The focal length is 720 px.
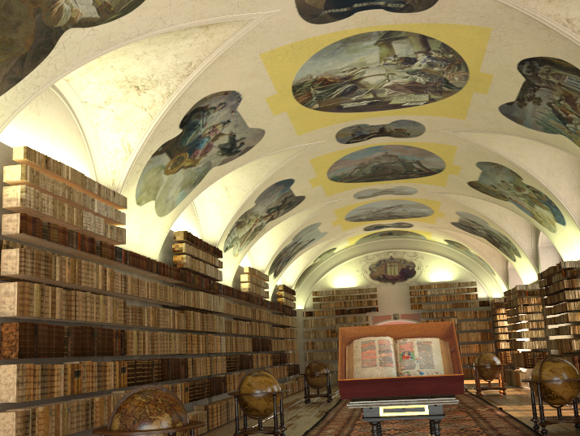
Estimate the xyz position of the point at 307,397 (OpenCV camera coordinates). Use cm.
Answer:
(60, 618, 2499)

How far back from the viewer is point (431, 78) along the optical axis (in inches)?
617

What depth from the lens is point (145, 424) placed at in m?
7.90

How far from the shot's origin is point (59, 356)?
10.7m

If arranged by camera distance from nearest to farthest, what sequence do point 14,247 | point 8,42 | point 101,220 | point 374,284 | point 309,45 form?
point 8,42 → point 14,247 → point 101,220 → point 309,45 → point 374,284

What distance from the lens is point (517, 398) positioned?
2251 centimetres

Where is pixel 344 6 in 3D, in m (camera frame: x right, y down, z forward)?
(0.94, -3.62, 12.32)

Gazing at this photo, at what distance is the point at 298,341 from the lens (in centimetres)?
3851

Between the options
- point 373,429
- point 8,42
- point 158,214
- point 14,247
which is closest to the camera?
point 373,429

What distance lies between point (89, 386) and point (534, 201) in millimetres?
15344

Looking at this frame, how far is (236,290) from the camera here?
2319 cm

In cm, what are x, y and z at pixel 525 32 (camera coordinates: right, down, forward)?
(414, -324, 1264)

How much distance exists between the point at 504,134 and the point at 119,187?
32.0 feet

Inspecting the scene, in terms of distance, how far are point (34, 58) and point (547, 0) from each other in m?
7.96

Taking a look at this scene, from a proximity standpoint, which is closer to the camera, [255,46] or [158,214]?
[255,46]

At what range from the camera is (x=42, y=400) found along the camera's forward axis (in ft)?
37.4

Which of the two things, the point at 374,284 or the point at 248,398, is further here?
the point at 374,284

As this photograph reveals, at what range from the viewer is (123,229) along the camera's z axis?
13.6 metres

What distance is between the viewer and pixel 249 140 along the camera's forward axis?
1736 cm

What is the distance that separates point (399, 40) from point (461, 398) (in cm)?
1332

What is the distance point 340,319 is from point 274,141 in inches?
820

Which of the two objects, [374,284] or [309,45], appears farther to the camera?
[374,284]

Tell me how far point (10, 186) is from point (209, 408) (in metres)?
8.90
